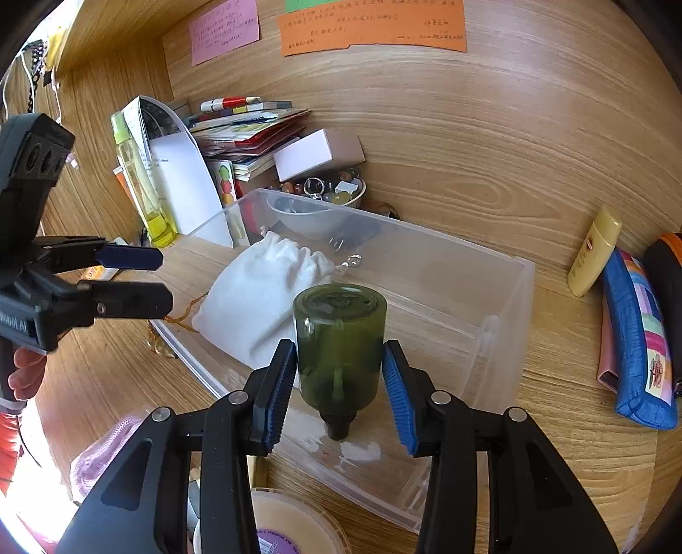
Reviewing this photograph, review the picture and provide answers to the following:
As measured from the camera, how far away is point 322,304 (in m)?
0.109

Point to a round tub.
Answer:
(290, 524)

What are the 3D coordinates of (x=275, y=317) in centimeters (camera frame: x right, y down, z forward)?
(-4.2, 2.3, 17.6)

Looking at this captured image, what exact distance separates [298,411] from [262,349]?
0.050 m

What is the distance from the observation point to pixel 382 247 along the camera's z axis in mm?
206

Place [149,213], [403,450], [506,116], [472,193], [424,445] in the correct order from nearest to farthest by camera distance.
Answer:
[424,445] < [403,450] < [506,116] < [472,193] < [149,213]

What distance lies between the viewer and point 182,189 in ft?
0.935

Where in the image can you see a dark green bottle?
[339,341]

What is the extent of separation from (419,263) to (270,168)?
0.190m

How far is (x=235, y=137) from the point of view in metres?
0.212

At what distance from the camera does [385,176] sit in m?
0.289

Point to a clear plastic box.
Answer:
(426, 239)

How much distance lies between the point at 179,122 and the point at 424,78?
0.800 ft

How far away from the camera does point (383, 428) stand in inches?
6.07

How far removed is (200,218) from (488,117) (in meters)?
0.355

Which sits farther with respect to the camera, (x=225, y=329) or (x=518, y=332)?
(x=225, y=329)

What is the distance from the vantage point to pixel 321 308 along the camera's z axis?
10.7 cm

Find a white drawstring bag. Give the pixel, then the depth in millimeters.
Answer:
[256,307], 177 millimeters

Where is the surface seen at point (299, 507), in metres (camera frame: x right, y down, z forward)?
(-0.015, 0.091, 0.077)

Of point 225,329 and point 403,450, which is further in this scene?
point 225,329

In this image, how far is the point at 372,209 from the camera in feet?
1.030
